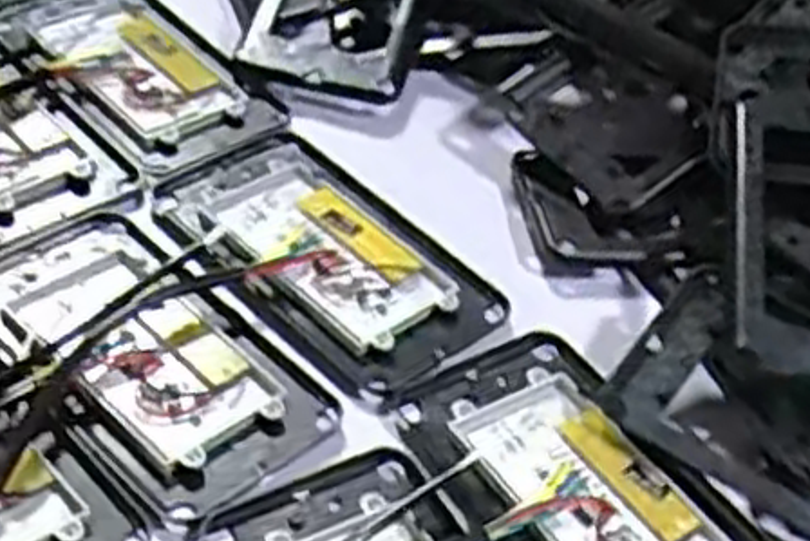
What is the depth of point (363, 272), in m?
0.54
